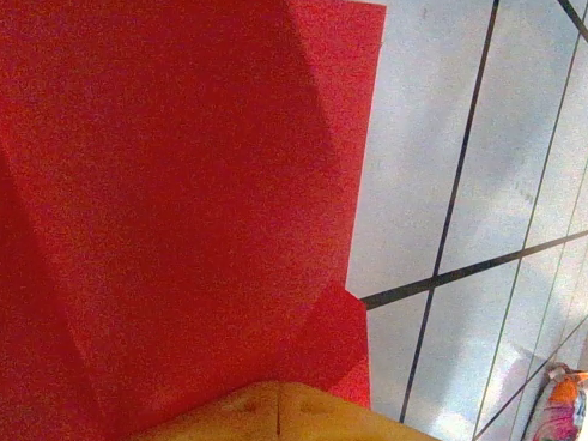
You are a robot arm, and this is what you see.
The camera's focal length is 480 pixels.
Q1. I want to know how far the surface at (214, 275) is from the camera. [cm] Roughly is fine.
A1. Around 7 cm

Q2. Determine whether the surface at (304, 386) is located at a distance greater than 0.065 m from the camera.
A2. Yes

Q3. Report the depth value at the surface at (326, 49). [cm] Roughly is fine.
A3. Around 8 cm

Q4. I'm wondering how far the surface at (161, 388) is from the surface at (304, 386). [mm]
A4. Around 28 mm

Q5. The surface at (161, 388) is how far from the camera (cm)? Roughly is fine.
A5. Around 7 cm

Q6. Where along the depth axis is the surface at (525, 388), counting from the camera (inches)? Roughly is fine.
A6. Around 13 in

